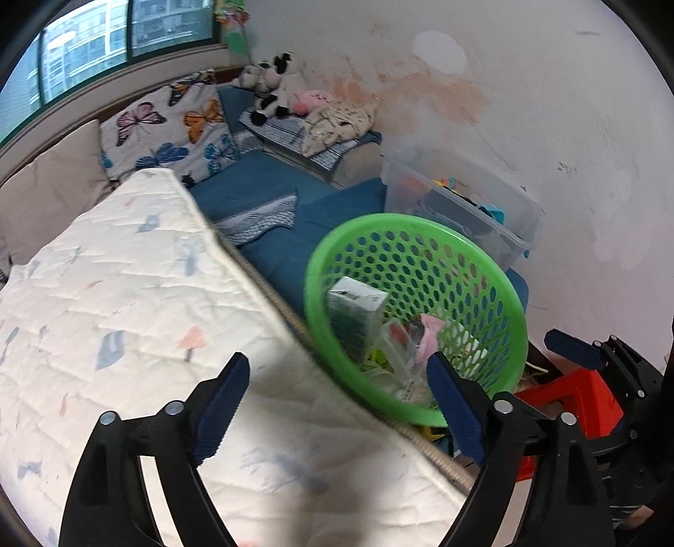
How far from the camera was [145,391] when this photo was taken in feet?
0.535

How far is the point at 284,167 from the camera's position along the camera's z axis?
100.1 centimetres

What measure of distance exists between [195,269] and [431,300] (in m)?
0.354

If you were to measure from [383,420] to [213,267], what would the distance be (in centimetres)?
21.6

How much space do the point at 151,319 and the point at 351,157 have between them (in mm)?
822

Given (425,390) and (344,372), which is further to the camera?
(425,390)

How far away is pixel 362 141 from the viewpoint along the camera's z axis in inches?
32.71

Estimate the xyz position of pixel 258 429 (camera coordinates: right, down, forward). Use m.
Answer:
(-0.057, 0.105, 0.163)

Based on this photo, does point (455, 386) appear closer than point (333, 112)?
Yes

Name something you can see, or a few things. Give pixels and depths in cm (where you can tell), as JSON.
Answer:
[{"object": "pink wrapper", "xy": [430, 337], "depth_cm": 36.2}, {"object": "green perforated basket", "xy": [421, 221], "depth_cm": 33.9}, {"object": "red stool", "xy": [577, 400]}, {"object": "white carton", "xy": [356, 312], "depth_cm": 30.7}, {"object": "white quilted mattress", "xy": [127, 295], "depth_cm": 21.6}]

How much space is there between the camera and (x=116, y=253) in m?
0.250

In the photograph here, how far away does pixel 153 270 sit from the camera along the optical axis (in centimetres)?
24.0

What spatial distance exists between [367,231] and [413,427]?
23.4 cm

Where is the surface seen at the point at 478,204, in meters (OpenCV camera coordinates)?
(0.463, -0.265, 0.724)

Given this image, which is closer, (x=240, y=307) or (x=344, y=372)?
(x=344, y=372)

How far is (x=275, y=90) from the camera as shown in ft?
2.964

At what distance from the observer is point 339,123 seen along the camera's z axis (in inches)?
30.53

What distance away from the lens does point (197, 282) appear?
0.235m
